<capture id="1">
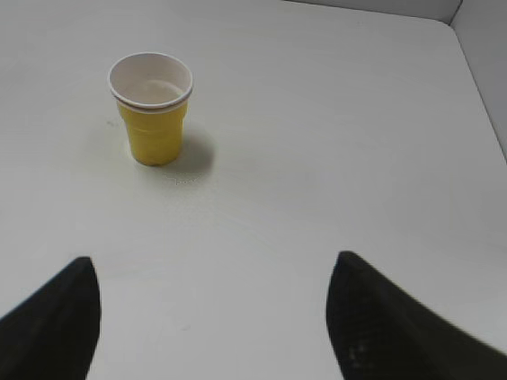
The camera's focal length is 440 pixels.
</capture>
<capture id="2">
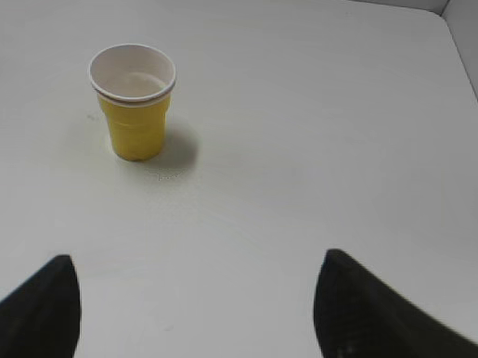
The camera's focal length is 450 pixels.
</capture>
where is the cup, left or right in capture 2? Left
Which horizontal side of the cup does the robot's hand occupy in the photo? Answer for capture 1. Right
